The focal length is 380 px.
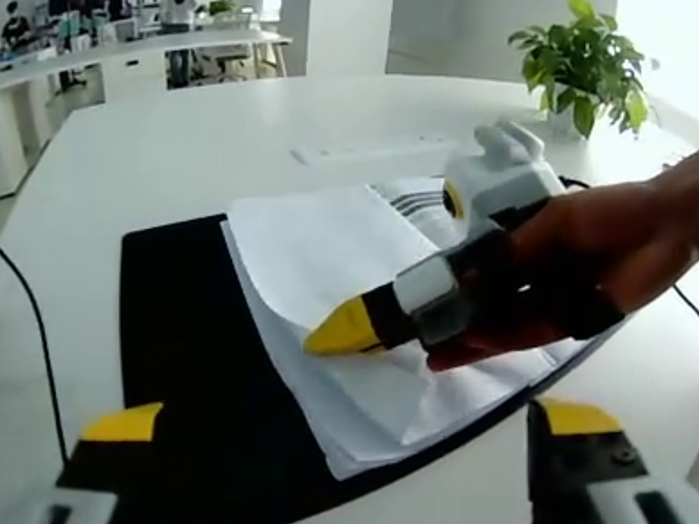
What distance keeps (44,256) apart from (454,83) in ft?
4.08

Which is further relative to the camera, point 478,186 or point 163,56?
point 163,56

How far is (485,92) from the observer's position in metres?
1.10

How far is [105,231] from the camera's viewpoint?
1.194ft

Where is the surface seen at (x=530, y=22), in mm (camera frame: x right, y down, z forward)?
(1362, -1761, 2183)

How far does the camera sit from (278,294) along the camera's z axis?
0.31 meters

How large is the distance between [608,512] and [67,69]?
2569 mm

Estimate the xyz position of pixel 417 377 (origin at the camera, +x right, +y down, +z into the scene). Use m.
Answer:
(0.047, 0.081, 0.255)

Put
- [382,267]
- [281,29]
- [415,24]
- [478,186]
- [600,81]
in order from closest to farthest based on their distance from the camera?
[478,186] → [382,267] → [600,81] → [281,29] → [415,24]

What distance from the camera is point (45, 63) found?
1.78 meters

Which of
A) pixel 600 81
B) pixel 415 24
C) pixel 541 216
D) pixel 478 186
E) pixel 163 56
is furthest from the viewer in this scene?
pixel 415 24

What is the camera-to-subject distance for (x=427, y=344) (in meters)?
0.23

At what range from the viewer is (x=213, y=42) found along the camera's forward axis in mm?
2014

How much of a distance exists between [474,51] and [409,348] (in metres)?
3.18

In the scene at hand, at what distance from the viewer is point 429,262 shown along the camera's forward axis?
208 millimetres

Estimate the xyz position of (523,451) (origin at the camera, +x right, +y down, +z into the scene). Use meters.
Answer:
(0.115, 0.128, 0.213)

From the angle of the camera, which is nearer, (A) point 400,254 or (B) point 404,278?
(B) point 404,278

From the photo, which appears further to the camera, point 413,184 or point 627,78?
point 627,78

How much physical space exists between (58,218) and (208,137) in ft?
0.98

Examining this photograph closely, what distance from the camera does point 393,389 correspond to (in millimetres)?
246

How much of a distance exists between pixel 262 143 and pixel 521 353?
1.606 feet

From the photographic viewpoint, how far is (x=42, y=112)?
2.22 metres

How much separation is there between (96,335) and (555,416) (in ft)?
1.02
